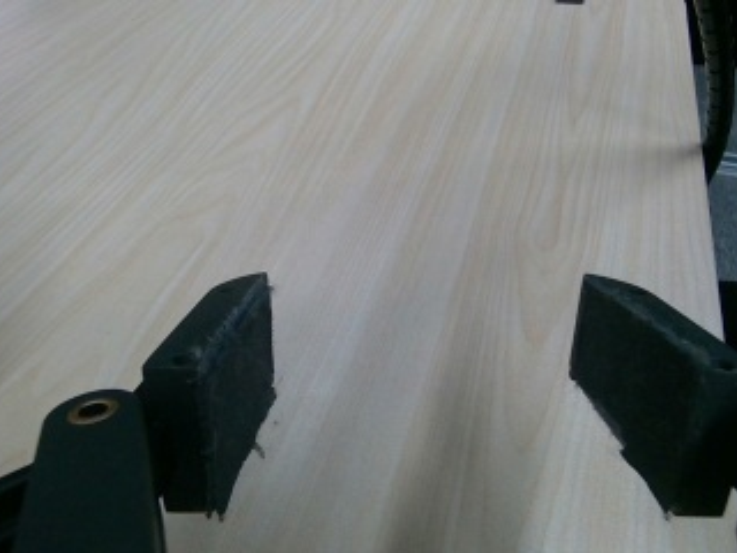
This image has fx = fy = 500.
- Which is nearer in depth, the spot at pixel column 420, row 49 or the spot at pixel column 79, row 471?
- the spot at pixel column 79, row 471
- how far the spot at pixel column 79, row 471 from the spot at pixel column 236, row 346
Answer in centimetres.
- 2.9 centimeters
- I'd like the distance from the camera to the spot at pixel column 141, row 427. Answer in centimetres.
- 6.5 centimeters
